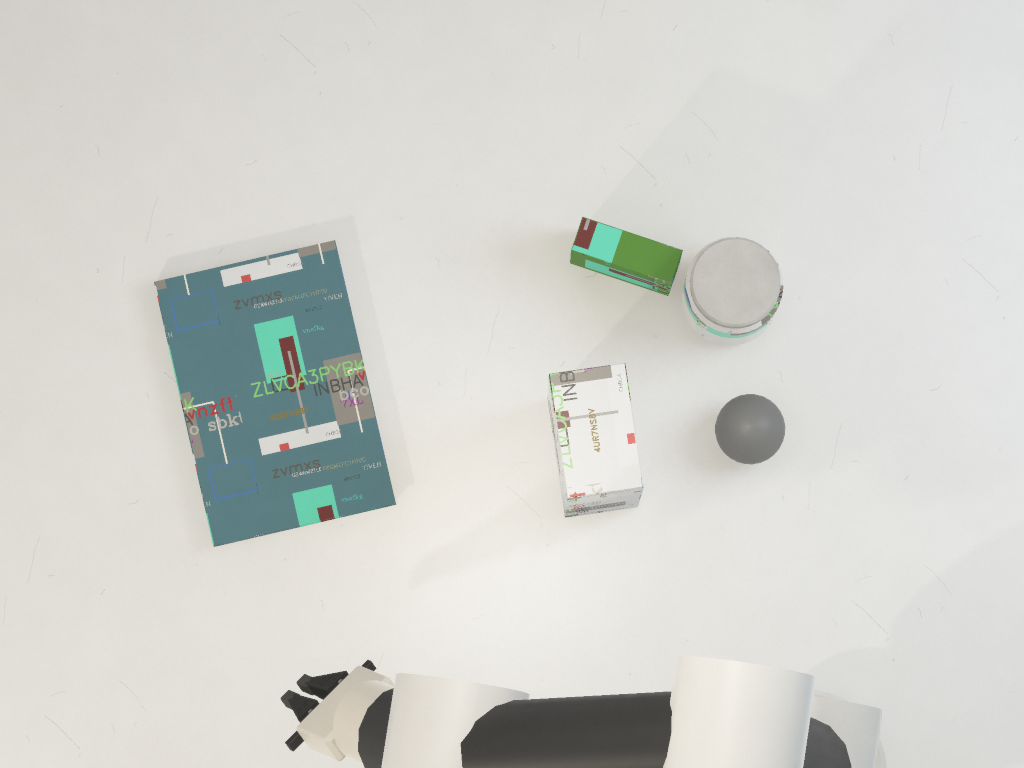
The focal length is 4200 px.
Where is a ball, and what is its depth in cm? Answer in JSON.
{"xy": [750, 429], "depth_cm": 336.2}
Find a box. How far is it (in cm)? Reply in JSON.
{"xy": [595, 440], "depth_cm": 324.7}
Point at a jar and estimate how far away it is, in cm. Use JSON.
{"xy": [732, 291], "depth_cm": 333.2}
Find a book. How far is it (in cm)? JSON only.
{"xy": [274, 393], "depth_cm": 341.0}
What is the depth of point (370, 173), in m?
3.44
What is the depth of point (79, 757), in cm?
338.8
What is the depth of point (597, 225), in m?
3.37
